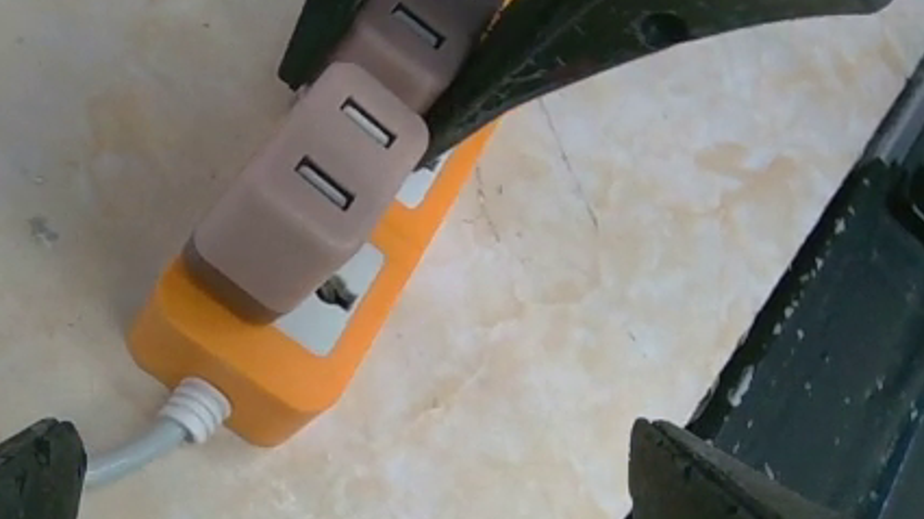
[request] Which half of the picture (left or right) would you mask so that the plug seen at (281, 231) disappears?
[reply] Left
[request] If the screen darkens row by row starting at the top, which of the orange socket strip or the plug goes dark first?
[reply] The plug
